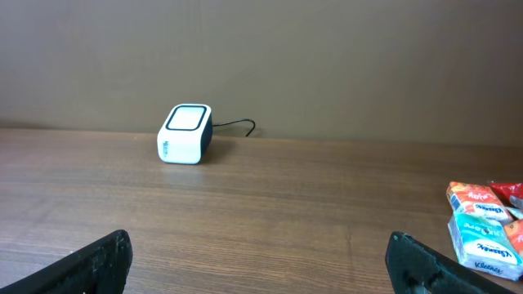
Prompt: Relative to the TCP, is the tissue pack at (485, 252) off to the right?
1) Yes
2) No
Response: 1)

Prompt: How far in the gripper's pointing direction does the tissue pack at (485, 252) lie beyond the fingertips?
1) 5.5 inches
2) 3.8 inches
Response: 1)

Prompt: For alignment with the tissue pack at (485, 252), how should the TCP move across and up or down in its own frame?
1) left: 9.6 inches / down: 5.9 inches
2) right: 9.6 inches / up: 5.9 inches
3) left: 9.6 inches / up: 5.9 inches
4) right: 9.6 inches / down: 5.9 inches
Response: 4)

